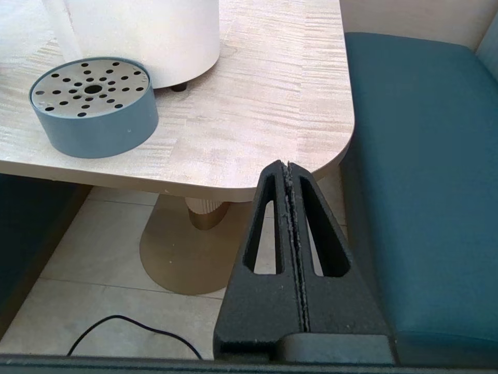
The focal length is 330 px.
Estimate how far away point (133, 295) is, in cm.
92.5
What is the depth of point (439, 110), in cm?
85.0
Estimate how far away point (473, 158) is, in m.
0.723
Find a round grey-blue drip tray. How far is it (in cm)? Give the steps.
Location: (92, 100)
Opposite edges: (39, 119), (154, 96)
Size in pixels = √((154 - 39)² + (119 - 96)²) = 117 px
Actual size ≈ 11.0 cm
Depth = focal length · actual size / size in pixels = 330 · 11.0 / 117 = 31.0 cm
